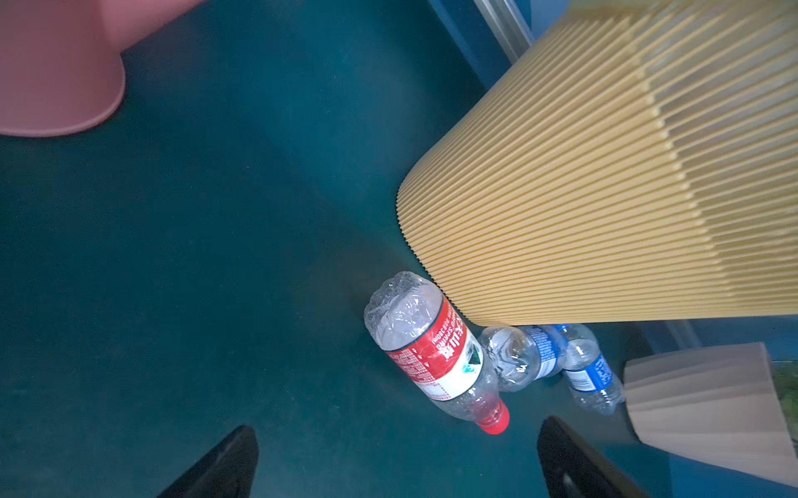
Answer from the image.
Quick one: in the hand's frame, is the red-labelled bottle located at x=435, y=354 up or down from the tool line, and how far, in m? Down 0.049 m
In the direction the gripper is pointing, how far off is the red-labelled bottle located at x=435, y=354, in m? 0.093 m
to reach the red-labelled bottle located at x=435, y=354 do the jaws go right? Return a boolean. True
